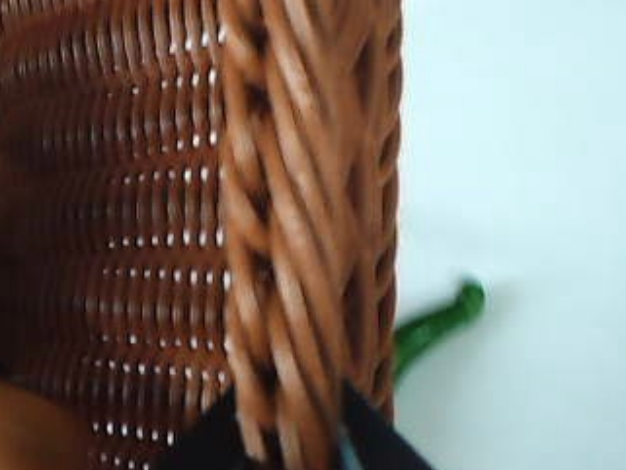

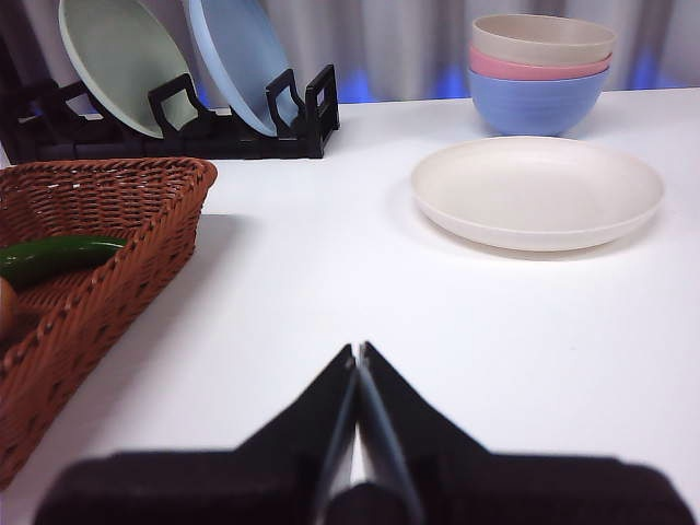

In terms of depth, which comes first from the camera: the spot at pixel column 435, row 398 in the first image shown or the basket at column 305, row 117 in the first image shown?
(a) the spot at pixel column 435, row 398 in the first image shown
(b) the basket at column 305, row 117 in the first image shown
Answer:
b
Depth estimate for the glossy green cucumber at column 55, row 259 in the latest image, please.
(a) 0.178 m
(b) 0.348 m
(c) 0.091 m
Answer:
b
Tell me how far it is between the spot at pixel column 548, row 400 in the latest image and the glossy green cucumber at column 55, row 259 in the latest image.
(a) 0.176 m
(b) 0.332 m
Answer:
b
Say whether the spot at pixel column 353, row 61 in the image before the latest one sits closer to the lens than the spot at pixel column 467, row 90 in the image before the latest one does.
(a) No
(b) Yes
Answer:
b
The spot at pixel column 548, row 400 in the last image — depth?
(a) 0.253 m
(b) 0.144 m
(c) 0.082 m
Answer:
a
